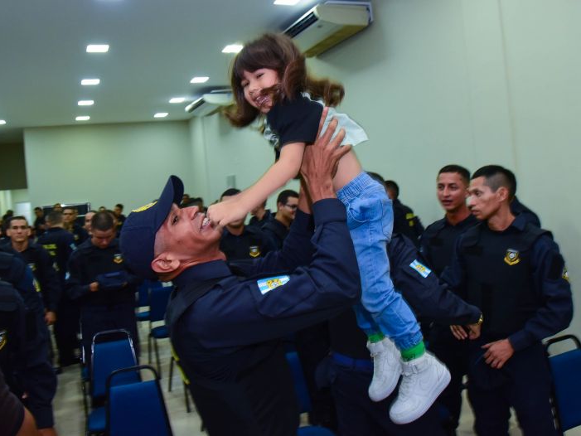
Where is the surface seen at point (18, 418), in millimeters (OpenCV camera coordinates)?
(-658, 484, 1240)

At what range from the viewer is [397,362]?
1.95m

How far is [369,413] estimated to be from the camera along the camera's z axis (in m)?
2.17

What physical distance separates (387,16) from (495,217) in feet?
14.0

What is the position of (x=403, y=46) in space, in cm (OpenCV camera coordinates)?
(135, -207, 628)

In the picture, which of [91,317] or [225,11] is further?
[225,11]

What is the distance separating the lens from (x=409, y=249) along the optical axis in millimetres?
2221

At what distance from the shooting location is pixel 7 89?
10.1 meters

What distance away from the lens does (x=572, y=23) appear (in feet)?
13.5

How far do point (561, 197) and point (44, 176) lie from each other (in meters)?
14.1

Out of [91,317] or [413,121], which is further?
[413,121]

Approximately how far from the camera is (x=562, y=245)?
4.41m

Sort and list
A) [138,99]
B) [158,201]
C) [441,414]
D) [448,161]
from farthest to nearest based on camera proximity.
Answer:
[138,99], [448,161], [441,414], [158,201]

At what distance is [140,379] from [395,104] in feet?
15.1

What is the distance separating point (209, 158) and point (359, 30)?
8.15 m

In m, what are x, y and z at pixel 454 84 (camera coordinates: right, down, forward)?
(1.73, -1.40, 5.53)

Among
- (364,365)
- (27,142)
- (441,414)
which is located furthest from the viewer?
(27,142)

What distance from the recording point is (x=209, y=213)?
148 centimetres

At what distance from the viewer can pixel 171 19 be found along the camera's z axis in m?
6.99

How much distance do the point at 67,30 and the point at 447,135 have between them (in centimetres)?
526

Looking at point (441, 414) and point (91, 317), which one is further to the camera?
point (91, 317)

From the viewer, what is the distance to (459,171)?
14.0 ft

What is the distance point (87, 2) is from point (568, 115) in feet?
17.7
